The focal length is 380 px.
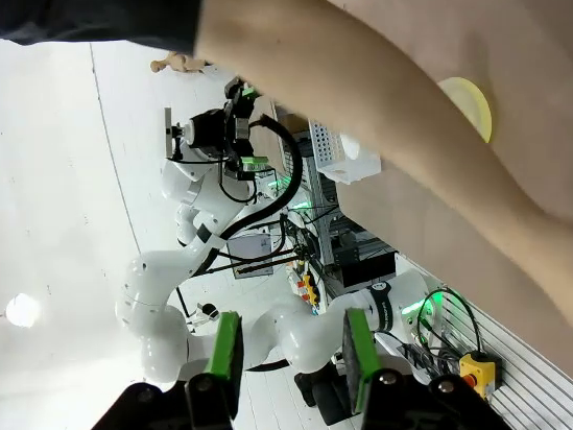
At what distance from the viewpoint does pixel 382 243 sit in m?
2.228

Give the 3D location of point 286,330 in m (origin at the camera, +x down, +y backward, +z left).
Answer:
(0.263, -0.835, -0.001)

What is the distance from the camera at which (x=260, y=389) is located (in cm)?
335.7

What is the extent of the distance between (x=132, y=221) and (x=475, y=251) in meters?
4.114

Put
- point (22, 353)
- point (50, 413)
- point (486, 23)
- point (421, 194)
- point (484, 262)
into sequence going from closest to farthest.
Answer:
point (486, 23)
point (484, 262)
point (421, 194)
point (50, 413)
point (22, 353)

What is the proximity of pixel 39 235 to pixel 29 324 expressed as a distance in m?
1.255

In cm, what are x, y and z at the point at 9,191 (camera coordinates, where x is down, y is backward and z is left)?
(-30.6, -354.8, 319.7)

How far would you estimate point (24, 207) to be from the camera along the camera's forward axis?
3643 mm

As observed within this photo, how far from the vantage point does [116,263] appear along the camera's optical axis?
413.6 cm

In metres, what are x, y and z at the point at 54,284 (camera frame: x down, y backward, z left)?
(0.825, -3.957, 2.830)

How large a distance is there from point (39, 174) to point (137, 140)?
1239 mm

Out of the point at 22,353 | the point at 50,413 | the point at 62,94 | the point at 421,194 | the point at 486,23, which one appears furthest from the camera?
the point at 22,353

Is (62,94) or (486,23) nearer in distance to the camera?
(486,23)

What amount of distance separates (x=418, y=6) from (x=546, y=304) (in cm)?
42.1

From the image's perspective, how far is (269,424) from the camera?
9.765 feet

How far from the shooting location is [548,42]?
0.272 meters

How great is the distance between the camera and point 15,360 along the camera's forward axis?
3831mm

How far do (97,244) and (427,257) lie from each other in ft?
13.739

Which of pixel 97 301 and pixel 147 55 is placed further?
pixel 97 301

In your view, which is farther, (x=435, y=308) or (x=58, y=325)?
(x=58, y=325)

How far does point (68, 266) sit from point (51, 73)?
225.8cm

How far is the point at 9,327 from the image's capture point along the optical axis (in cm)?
387.7

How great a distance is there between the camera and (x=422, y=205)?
604 mm
